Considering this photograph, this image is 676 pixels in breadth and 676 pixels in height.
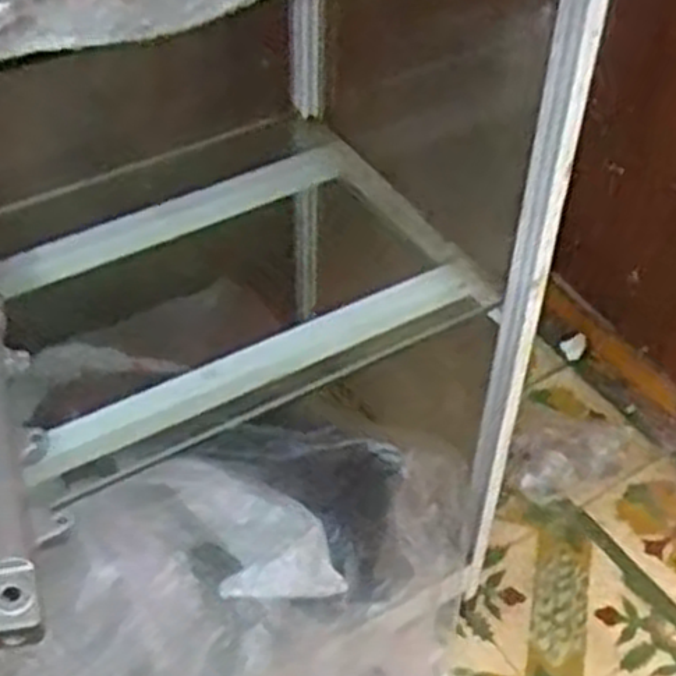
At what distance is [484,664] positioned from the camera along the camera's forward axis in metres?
1.191

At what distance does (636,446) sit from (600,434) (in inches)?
2.41

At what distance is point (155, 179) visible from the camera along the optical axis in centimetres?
108.2

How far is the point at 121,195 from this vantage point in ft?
3.503

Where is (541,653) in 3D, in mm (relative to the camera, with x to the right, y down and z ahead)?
(238, 370, 1211)

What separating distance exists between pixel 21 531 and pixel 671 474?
92.2cm

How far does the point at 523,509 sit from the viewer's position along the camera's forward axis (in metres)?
1.345

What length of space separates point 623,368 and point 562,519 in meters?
0.263

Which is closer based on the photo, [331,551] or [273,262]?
[331,551]

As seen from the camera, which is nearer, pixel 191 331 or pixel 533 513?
pixel 191 331

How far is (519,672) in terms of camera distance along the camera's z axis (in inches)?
46.92

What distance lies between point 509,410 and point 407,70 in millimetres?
386

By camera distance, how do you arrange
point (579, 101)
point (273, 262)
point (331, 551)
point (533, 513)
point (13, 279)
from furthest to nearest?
point (533, 513) → point (273, 262) → point (331, 551) → point (13, 279) → point (579, 101)

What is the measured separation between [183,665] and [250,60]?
607 mm

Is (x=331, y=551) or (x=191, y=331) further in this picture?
(x=191, y=331)

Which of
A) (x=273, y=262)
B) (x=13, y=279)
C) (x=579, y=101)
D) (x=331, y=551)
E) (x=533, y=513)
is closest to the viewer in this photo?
(x=579, y=101)

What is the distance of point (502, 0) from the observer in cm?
108.1

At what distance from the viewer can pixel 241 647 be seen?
104.3cm

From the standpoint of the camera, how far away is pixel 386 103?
113.6 cm

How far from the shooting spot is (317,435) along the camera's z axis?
1.042 metres

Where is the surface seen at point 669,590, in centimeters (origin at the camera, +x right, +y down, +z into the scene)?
(40.5, 30.9, 126.7)

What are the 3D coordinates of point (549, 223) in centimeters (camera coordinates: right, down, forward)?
(17.1, -9.2, 84.1)

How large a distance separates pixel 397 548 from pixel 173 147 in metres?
0.470
